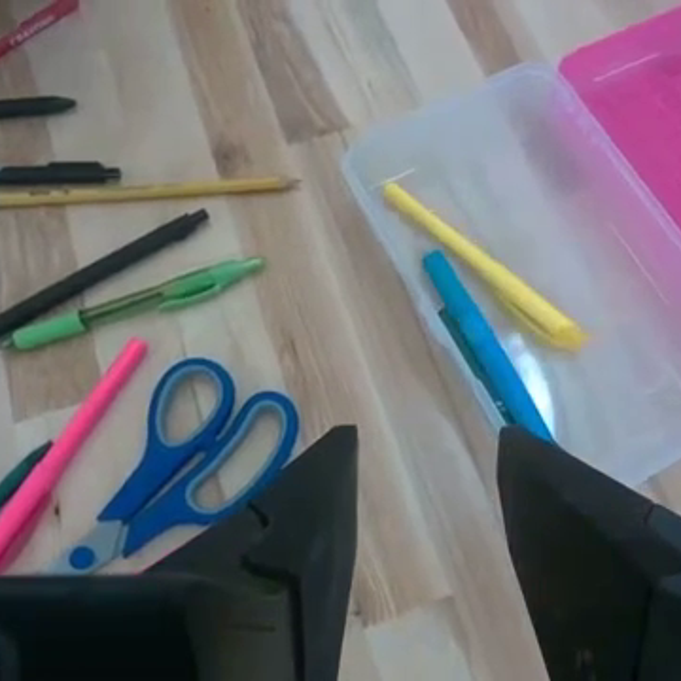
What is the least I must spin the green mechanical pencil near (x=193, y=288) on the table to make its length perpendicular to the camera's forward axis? 20°
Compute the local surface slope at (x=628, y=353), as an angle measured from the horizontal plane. 2°
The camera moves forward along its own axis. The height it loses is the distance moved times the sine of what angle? 71°
